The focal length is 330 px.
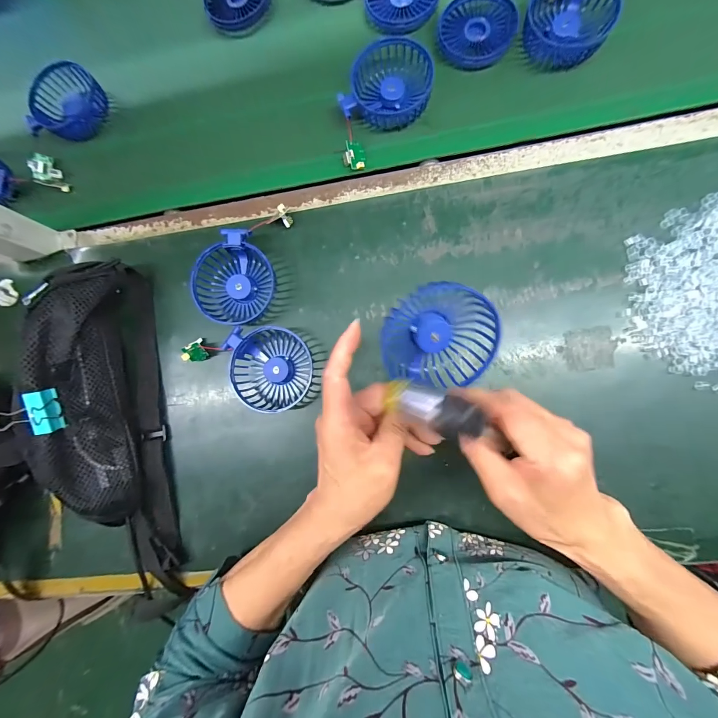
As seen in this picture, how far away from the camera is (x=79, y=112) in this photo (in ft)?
1.333

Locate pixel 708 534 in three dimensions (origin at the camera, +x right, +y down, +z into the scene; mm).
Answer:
(330, 166, 308)

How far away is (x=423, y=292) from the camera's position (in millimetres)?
253

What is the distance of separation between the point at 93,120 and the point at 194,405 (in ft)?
1.264

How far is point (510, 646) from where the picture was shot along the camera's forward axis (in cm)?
20.9

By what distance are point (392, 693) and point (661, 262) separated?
423 millimetres

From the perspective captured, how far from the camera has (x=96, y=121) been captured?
413mm

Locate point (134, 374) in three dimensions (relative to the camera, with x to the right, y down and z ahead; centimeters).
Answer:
(-25.7, 1.7, 37.4)

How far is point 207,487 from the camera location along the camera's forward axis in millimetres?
373

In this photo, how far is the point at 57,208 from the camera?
412 millimetres

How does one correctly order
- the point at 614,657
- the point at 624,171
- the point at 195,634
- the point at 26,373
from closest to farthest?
the point at 614,657
the point at 195,634
the point at 26,373
the point at 624,171

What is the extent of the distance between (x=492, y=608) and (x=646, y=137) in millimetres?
466

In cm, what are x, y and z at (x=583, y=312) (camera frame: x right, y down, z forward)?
(23.2, -4.8, 33.7)

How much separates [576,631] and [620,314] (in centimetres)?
28.1

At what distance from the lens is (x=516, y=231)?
13.65 inches

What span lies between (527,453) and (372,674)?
6.52 inches

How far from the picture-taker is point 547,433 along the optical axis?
203mm

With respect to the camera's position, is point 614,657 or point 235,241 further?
point 235,241

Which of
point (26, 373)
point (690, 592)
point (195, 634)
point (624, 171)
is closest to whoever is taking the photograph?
point (690, 592)

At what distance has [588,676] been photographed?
19.5cm

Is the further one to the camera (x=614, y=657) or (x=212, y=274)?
(x=212, y=274)

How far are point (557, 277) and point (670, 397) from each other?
0.524ft

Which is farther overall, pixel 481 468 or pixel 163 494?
pixel 163 494
